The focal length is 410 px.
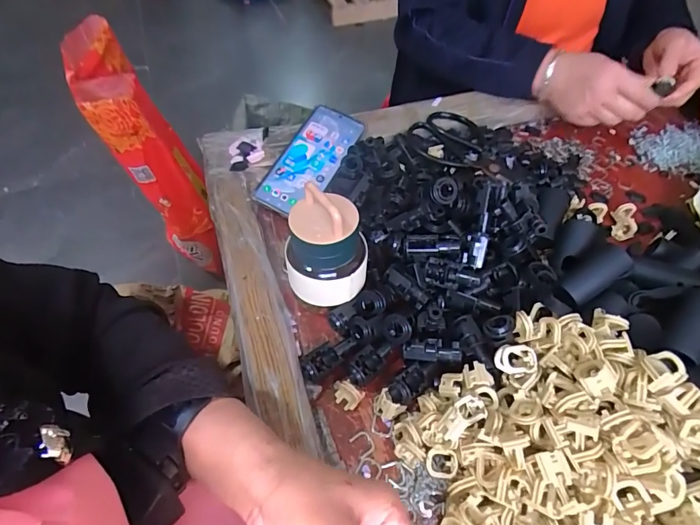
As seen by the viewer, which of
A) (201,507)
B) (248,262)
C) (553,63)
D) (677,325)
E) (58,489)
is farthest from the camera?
(553,63)

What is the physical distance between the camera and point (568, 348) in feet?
1.081

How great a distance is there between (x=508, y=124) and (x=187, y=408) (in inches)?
22.12

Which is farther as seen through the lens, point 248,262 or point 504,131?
point 504,131

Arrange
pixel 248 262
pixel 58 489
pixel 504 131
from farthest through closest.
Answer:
pixel 504 131 → pixel 248 262 → pixel 58 489

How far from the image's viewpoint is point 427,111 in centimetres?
58.1

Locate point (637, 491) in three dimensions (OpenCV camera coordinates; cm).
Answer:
(19.1, 15.2, 27.4)

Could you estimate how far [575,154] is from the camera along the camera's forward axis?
1.875 ft

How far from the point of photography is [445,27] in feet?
1.997

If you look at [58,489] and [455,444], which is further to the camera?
[455,444]

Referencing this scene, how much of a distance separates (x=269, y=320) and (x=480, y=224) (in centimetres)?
23.3

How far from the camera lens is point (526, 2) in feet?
1.917

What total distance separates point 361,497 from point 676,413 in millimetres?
231

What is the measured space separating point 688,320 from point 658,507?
0.501 ft

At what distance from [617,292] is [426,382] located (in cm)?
19.0

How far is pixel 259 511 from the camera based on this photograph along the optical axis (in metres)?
0.224

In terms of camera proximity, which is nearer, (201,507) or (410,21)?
(201,507)

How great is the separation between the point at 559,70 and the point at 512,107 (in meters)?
0.070

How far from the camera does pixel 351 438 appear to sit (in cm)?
34.9

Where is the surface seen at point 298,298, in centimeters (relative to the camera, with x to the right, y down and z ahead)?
(-5.2, 3.6, 41.4)

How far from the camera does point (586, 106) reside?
20.07 inches

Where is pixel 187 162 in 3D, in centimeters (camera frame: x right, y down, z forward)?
(-38.2, -23.4, 96.9)

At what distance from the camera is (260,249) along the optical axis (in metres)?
0.454
